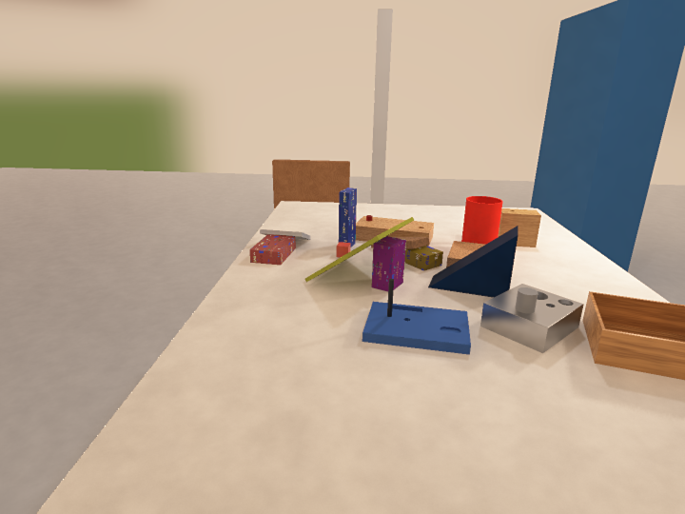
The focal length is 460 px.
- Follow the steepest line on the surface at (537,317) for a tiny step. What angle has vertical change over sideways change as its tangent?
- 1°
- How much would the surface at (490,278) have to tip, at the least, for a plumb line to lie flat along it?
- 0°
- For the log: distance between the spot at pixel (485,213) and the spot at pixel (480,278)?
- 18.6 cm
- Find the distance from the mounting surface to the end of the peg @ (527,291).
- 2.7 cm
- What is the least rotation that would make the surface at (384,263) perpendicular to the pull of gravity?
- 90°
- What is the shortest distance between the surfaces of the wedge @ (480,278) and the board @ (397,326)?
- 9.3 cm
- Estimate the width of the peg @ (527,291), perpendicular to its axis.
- 2.5 cm
